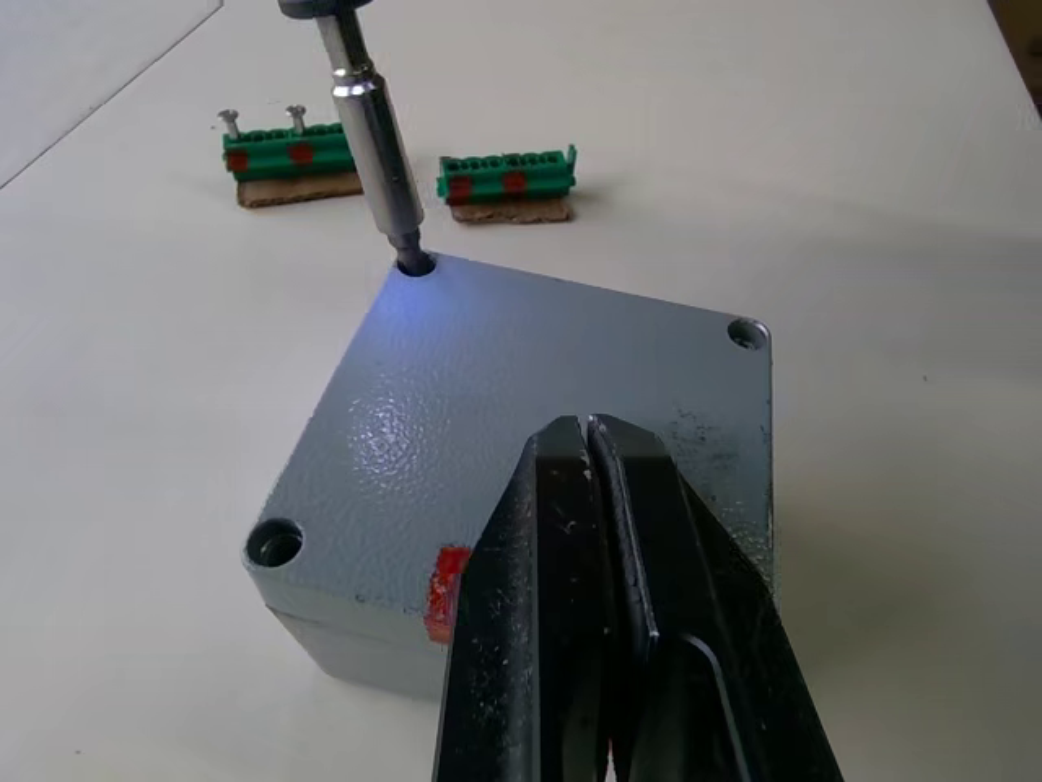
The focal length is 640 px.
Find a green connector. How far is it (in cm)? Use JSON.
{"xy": [280, 153], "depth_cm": 21.6}
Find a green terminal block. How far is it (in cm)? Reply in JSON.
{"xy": [523, 175], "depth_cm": 22.3}
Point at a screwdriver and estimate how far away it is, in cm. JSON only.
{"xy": [360, 88], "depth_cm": 10.2}
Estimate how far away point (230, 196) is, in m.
0.222
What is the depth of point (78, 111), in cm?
24.3
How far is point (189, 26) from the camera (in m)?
0.287
